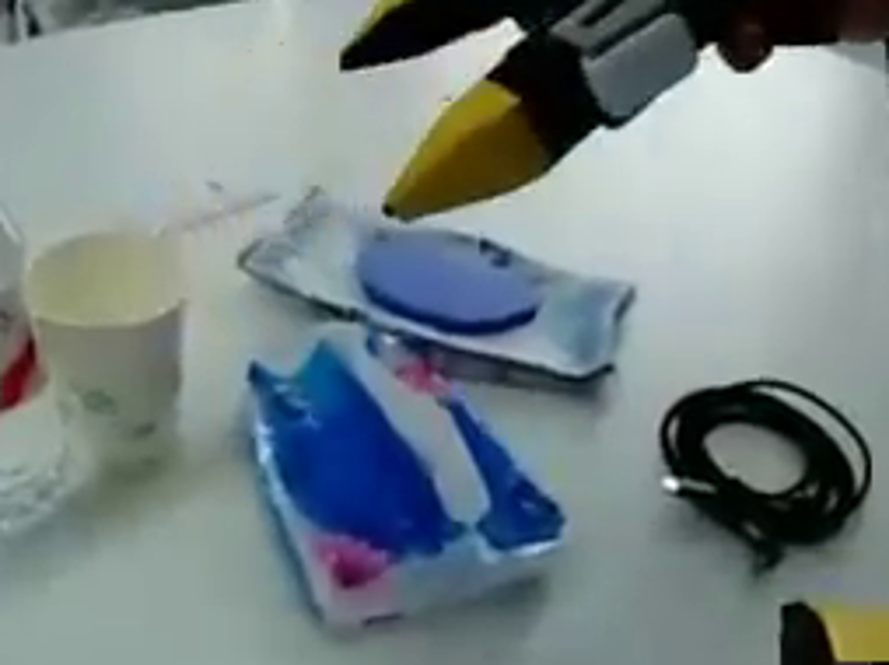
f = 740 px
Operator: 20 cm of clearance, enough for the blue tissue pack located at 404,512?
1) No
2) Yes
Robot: 2) Yes
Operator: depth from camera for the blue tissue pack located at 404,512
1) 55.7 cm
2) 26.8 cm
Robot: 2) 26.8 cm
